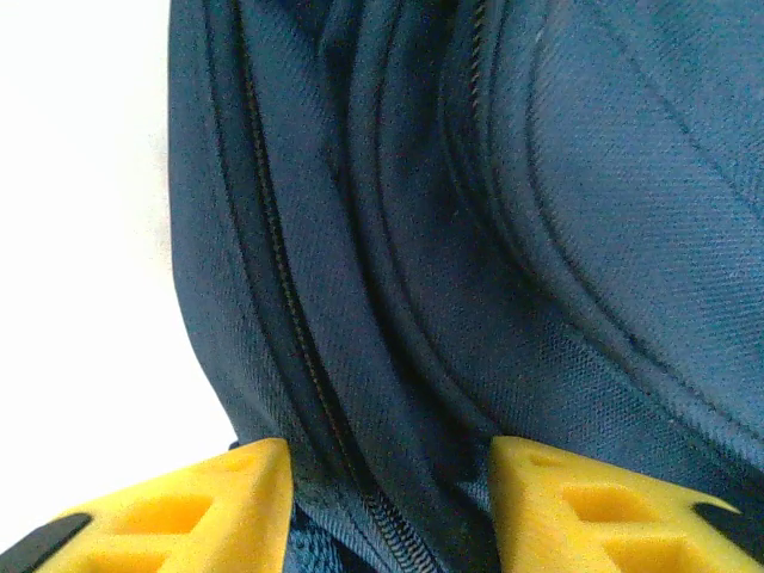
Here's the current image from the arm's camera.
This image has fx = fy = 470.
Operator: How far to the side of the end effector does the backpack located at (573, 239) lie? A rough figure will do. Write numbers in words.
Robot: right: three centimetres
Operator: Quick sanity check: is the zipper located at (303, 344) closer than 5 centimetres to the end effector tips?
Robot: yep
Operator: Find the gripper-frame vertical offset from the pointing axis to the backpack located at (573, 239). A rough figure will do. Write numbers in words.
Robot: up: four centimetres
